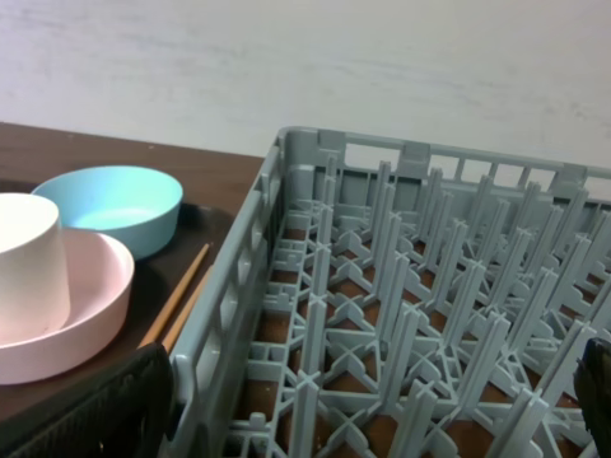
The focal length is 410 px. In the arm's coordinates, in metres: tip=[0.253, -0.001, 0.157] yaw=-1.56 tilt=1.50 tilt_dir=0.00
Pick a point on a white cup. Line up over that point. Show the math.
White cup: at (9, 266)
Going straight down, the gripper lands: below the picture
Error right in the picture ≈ -0.192 m
Error up in the picture ≈ 0.119 m
Picture right, in the arm's axes = (cos(yaw), sin(yaw)) = (cos(-1.56), sin(-1.56)) = (0.011, -1.000)
Picture up, in the arm's axes = (-sin(yaw), cos(yaw)) = (1.000, 0.011)
Move = error right * picture right + error up * picture up = -0.192 * (0.011, -1.000) + 0.119 * (1.000, 0.011) = (0.117, 0.193) m
Goal = tip + move = (0.253, -0.001) + (0.117, 0.193) = (0.370, 0.192) m
Distance to move = sqrt(0.117^2 + 0.193^2) = 0.226 m
Lined up already (within 0.02 m)? 0.226 >= 0.02, so no
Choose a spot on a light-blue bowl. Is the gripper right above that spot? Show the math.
Light-blue bowl: at (108, 202)
Going straight down, the gripper lands: below the picture
Error right in the picture ≈ -0.246 m
Error up in the picture ≈ 0.300 m
Picture right, in the arm's axes = (cos(yaw), sin(yaw)) = (cos(-1.56), sin(-1.56)) = (0.011, -1.000)
Picture up, in the arm's axes = (-sin(yaw), cos(yaw)) = (1.000, 0.011)
Move = error right * picture right + error up * picture up = -0.246 * (0.011, -1.000) + 0.300 * (1.000, 0.011) = (0.297, 0.249) m
Goal = tip + move = (0.253, -0.001) + (0.297, 0.249) = (0.550, 0.248) m
Distance to move = sqrt(0.297^2 + 0.249^2) = 0.388 m
Lined up (within 0.02 m)? 0.388 >= 0.02, so no
